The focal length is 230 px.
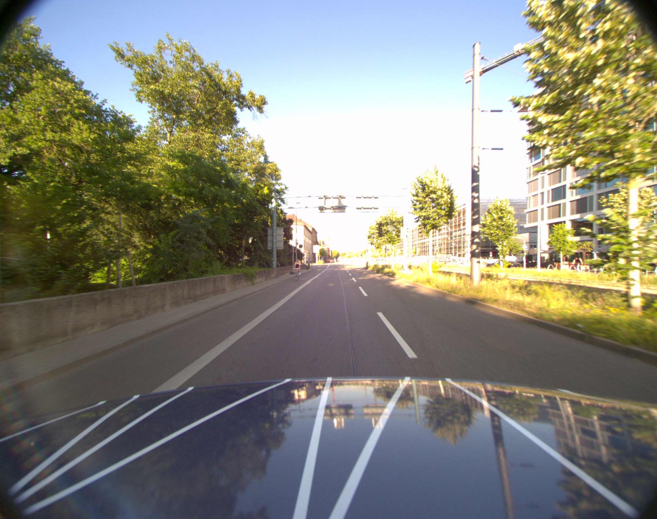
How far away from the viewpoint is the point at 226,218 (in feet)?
40.6

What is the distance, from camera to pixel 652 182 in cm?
442

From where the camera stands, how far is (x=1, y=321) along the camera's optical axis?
3.37 metres

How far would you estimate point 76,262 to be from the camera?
6145 millimetres

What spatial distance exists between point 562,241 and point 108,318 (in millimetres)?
44996

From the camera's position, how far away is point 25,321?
11.9 ft

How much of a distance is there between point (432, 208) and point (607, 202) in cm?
1044

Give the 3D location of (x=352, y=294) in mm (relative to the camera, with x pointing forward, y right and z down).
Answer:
(10874, 1079, 1508)

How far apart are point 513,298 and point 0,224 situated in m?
14.4

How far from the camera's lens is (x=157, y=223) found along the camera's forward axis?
11.2 meters

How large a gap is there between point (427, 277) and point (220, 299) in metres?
10.8

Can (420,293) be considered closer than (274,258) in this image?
Yes

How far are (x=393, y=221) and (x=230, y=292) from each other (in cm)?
1793

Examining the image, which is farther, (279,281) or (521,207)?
(521,207)

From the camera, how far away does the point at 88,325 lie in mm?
4535

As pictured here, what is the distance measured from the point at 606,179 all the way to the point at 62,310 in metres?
10.1

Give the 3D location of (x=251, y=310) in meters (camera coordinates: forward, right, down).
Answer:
(7.66, -2.60, 1.61)

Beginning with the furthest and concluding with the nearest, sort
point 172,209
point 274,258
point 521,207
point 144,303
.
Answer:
1. point 521,207
2. point 274,258
3. point 172,209
4. point 144,303

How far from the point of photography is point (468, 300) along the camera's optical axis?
779cm

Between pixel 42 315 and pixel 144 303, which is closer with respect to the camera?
pixel 42 315

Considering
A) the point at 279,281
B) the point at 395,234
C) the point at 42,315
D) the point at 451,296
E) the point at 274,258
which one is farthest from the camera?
the point at 395,234

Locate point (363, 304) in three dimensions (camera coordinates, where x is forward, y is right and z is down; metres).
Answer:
(8.36, 1.22, 1.53)

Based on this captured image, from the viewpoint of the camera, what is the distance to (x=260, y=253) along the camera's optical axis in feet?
68.3
